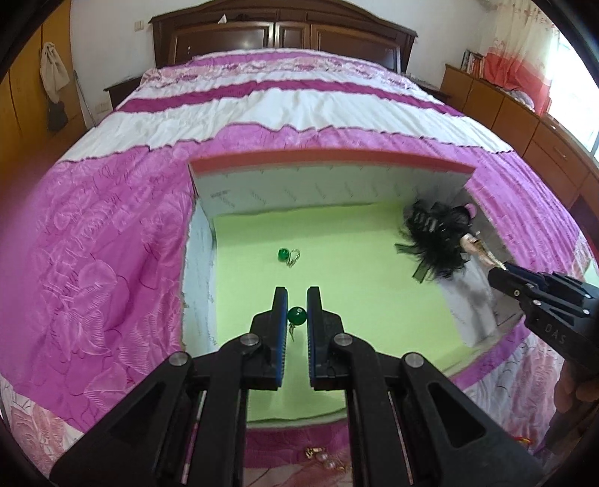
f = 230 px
Input: Is the point at (112, 166) located more distant from the camera compared to the point at (192, 178)?
Output: yes
Input: Which one is less deep in the scene, the point at (120, 216) or the point at (352, 332)?
Output: the point at (352, 332)
Input: I want to know how far the point at (242, 126) is from the camera.
Output: 32.7 cm
Input: Which one is less deep in the scene, the point at (470, 312) or the point at (328, 78)?
Output: the point at (470, 312)
Input: Straight-line distance, the point at (470, 312) to the point at (242, 126)?
Output: 38.9 cm
